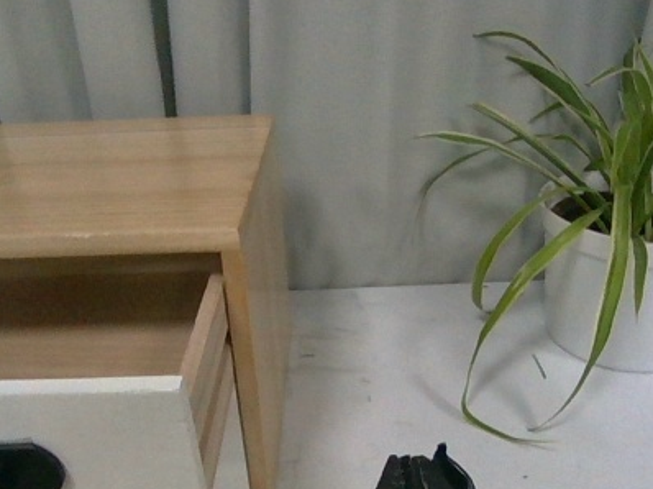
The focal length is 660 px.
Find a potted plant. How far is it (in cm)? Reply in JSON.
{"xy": [640, 205], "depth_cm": 55.2}
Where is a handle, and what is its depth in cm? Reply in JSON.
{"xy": [17, 470], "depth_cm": 25.4}
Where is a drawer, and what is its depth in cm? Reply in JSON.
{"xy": [95, 361], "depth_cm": 38.0}
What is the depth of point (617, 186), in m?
0.509
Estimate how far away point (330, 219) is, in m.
0.688
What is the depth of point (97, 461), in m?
0.257
